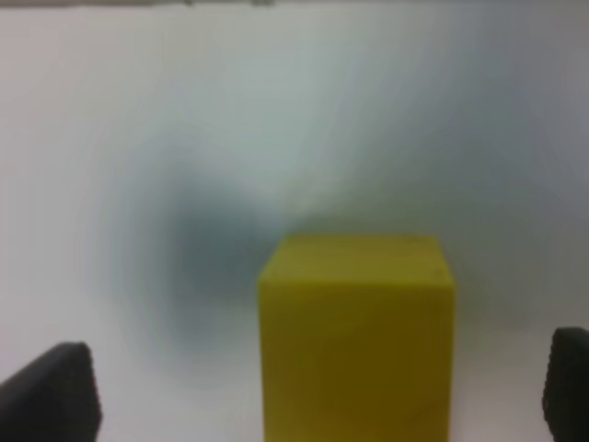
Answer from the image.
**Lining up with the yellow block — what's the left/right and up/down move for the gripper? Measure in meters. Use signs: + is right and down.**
(0.009, -0.016)

